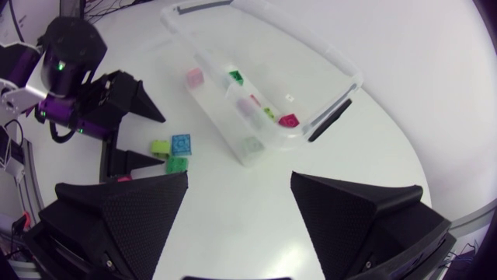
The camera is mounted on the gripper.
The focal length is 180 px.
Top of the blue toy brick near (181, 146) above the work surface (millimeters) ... 20
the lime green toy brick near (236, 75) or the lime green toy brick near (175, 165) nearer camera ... lime green toy brick near (175, 165)
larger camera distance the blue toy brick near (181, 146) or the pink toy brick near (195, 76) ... pink toy brick
